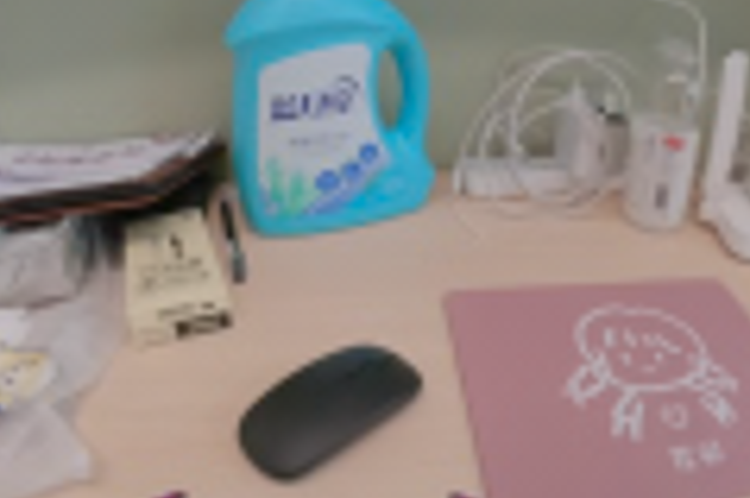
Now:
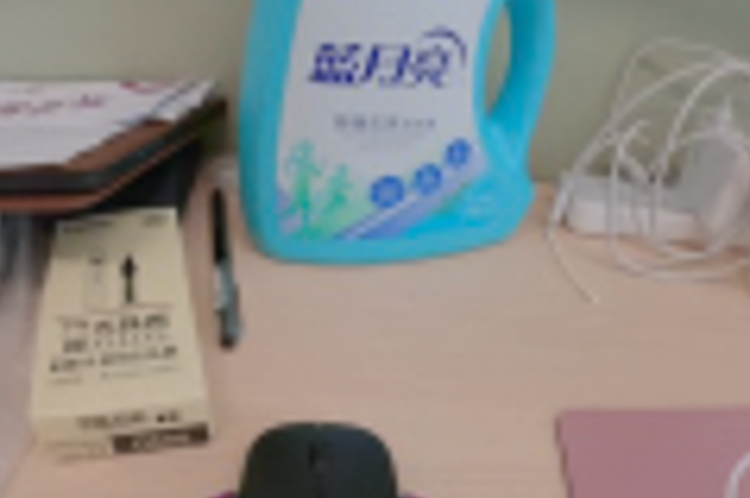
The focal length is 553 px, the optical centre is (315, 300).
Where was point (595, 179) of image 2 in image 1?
[478, 159]
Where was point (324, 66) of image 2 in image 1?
[278, 110]
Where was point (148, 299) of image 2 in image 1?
[189, 254]
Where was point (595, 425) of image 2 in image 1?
[471, 298]
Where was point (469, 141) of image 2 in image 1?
[375, 144]
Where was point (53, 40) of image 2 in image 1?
[96, 111]
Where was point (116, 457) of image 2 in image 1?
[177, 340]
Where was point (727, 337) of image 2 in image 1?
[591, 246]
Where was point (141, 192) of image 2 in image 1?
[177, 201]
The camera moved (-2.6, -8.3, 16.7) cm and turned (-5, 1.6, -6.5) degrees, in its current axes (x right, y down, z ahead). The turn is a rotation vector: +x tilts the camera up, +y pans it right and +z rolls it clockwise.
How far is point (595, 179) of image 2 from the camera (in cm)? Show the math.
Same point in image 1: (478, 159)
Lens distortion: too large to triangulate
Depth ≈ 36.6 cm
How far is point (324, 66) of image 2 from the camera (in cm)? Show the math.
Same point in image 1: (278, 110)
Lens distortion: too large to triangulate
Depth ≈ 23.8 cm
